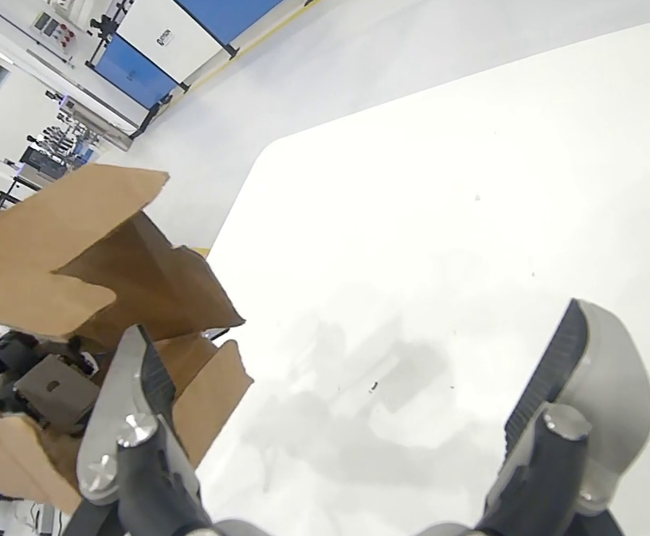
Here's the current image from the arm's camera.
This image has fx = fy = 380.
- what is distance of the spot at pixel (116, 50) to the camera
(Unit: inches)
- 198.2 inches
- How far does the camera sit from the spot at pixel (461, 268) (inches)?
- 13.9 inches
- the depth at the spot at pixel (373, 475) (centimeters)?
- 30.7 centimeters
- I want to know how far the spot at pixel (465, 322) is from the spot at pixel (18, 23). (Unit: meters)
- 6.465 meters
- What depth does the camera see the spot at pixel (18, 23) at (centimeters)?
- 463.6 centimeters
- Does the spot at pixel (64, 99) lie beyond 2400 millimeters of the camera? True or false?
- true
